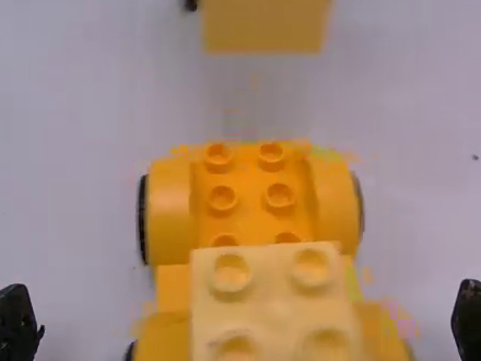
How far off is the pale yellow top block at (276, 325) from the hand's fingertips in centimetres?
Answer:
approximately 1.5 cm
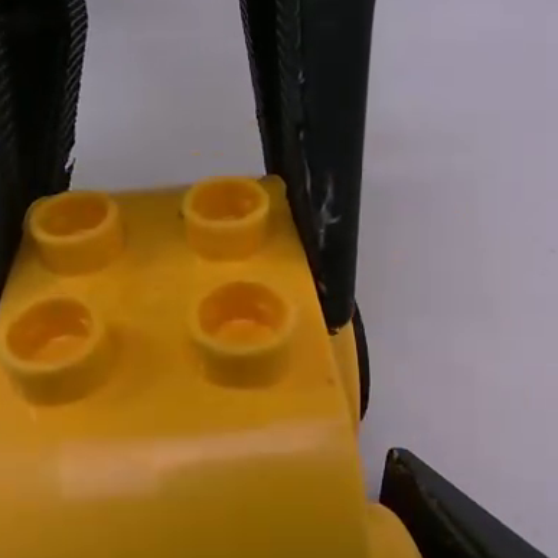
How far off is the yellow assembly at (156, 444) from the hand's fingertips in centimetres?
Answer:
approximately 4.4 cm
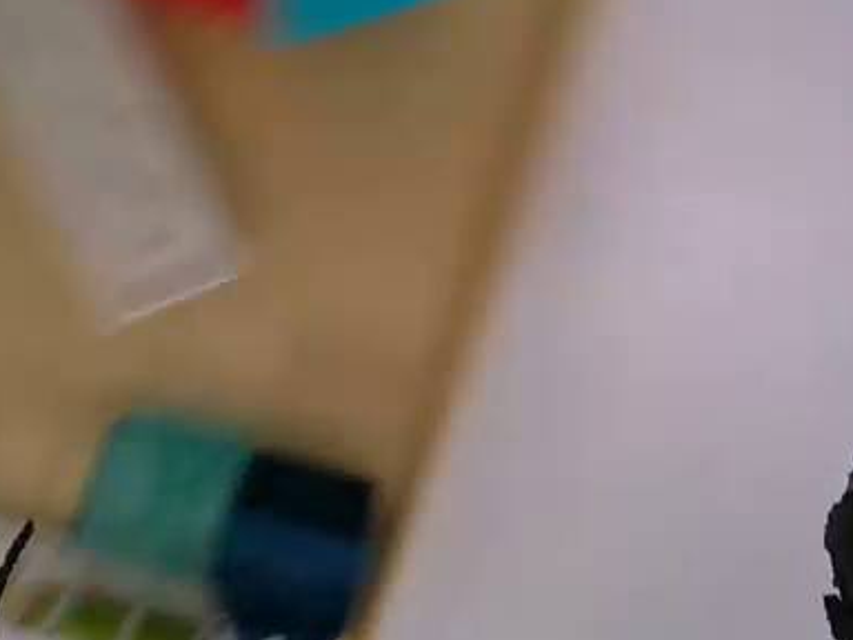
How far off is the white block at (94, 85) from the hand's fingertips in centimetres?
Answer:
approximately 11.8 cm
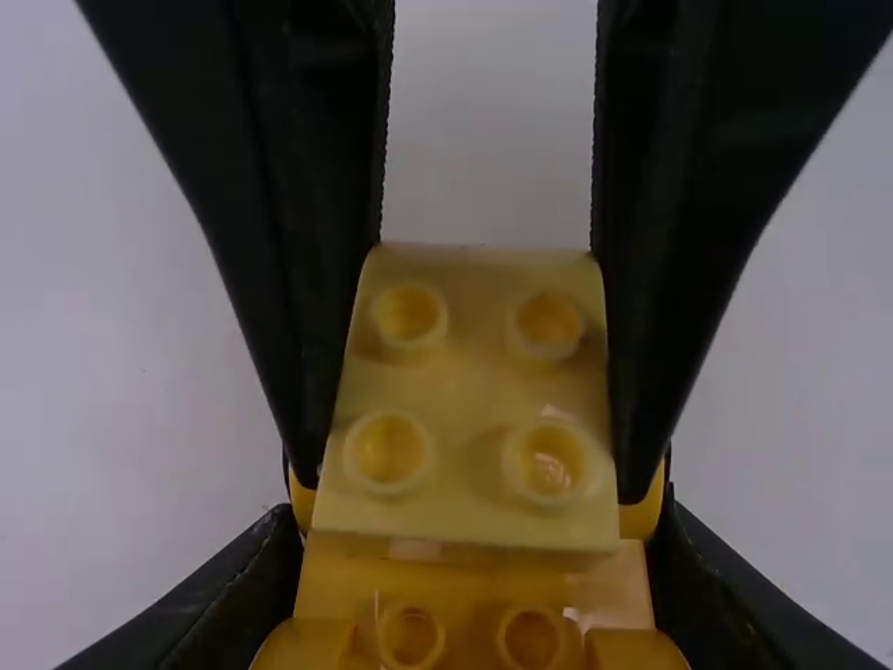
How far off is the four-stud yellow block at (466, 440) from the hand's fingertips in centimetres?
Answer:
approximately 3.8 cm
